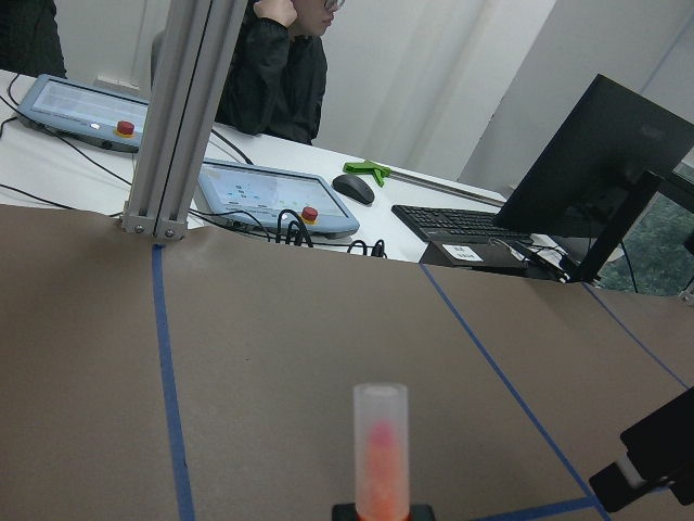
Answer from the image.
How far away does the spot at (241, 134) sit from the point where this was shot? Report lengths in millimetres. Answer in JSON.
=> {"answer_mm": 1248}
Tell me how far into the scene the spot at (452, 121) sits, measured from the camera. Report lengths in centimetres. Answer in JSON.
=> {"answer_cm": 237.5}
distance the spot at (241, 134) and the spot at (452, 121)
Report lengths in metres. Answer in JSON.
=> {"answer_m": 1.404}
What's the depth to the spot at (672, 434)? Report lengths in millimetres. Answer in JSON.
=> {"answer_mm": 280}
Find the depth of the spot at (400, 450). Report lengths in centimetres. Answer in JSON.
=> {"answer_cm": 14.3}
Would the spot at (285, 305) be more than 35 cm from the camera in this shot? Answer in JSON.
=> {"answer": true}
